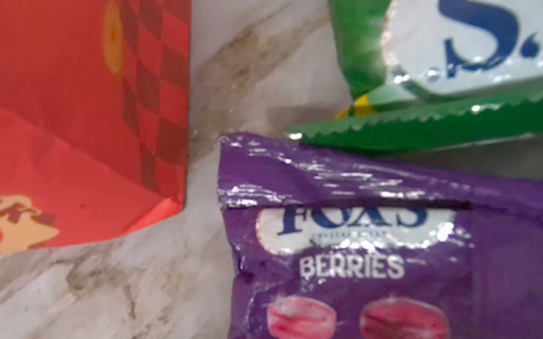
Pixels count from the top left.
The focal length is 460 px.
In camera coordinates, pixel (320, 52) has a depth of 15 cm.
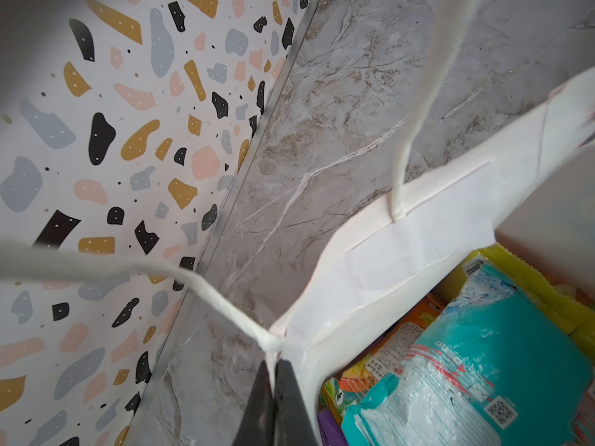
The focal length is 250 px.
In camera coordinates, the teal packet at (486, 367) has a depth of 17 cm.
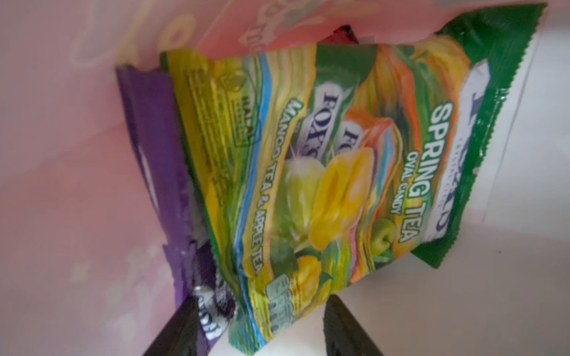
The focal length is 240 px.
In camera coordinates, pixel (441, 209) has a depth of 13 cm.
